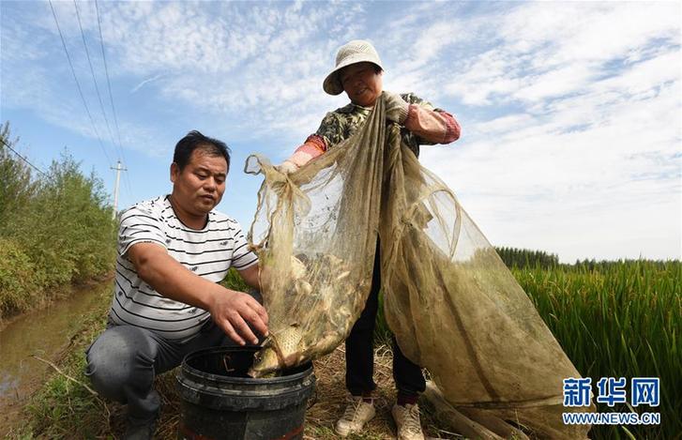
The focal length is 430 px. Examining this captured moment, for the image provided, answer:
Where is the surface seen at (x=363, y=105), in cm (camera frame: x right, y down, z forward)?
(11, -58, 216)

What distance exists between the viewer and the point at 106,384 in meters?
1.74

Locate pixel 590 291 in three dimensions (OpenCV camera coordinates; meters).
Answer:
(1.71, 0.49, 2.94)

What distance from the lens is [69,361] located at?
3779 mm

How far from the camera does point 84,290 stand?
11.7 meters

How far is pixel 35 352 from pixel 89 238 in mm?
8971

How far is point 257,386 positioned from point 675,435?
2073 millimetres

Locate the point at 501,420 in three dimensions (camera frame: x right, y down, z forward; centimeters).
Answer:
(80, 100, 213)

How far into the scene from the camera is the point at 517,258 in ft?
44.0

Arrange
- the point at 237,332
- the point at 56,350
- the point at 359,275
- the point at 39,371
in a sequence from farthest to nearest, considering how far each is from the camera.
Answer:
the point at 56,350 → the point at 39,371 → the point at 359,275 → the point at 237,332

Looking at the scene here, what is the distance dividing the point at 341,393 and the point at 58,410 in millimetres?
1708

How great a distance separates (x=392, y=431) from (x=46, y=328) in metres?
6.45

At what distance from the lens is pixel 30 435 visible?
94.7 inches

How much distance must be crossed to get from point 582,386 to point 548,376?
208 millimetres

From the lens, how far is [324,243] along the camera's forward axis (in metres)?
1.75

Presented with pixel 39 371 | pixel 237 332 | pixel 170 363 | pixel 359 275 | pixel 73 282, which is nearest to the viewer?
pixel 237 332

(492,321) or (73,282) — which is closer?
(492,321)

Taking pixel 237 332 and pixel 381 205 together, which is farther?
pixel 381 205

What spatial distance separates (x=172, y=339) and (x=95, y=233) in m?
14.8

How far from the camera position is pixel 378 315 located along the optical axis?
368cm

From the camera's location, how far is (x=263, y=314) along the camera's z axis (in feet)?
4.54

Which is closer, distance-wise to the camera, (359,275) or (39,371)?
(359,275)

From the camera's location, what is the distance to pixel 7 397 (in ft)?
11.9
